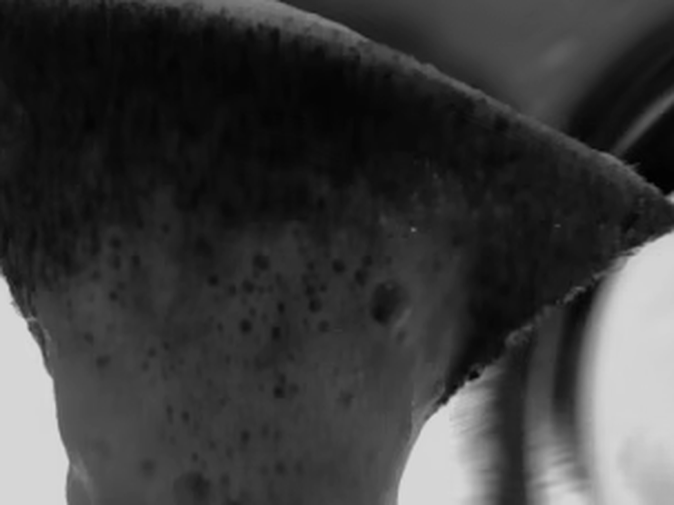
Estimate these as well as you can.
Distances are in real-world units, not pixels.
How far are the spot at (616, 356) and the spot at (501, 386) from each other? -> ~6.0 centimetres
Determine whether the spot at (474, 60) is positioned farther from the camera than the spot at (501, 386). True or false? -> true
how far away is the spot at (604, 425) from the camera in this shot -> ~25.2 centimetres
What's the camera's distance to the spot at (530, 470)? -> ~21.8 centimetres
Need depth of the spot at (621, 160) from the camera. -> ~27.0 centimetres
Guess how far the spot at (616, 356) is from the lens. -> ~25.8 centimetres
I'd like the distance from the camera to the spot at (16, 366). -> ~19.3 centimetres
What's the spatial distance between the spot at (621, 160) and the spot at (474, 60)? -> ~6.3 centimetres
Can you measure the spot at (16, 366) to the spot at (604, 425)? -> ~18.7 centimetres
